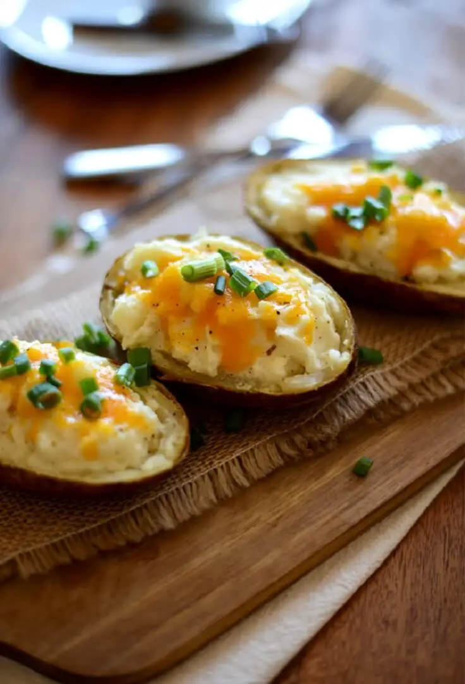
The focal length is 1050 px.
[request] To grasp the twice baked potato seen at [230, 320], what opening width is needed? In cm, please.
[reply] 5.9 centimetres
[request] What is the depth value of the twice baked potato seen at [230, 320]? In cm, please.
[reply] 39.1 centimetres
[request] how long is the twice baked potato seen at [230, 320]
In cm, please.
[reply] 10.0 centimetres
